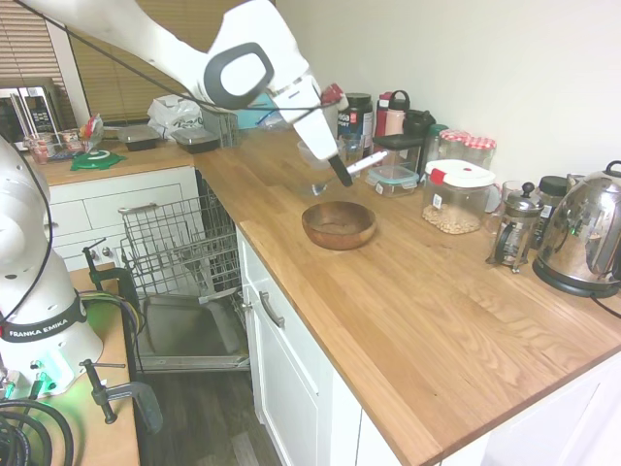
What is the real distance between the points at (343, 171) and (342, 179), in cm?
1.7
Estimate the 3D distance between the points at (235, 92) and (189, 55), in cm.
14.9
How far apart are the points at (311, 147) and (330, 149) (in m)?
0.03
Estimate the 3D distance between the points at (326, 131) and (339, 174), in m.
0.14
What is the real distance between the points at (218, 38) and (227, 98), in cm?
9.4
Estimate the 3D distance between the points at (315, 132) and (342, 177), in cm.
15.6
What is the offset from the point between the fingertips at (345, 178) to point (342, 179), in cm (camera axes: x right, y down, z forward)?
-0.9, 0.3, -1.0
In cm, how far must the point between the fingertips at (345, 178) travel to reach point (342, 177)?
1.5
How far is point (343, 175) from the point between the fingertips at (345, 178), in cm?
1.7
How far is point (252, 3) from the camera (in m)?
0.56
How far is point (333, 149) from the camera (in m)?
0.62
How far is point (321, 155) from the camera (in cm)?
62.0
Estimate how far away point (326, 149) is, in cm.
61.5
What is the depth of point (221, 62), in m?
0.55
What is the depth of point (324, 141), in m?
0.61
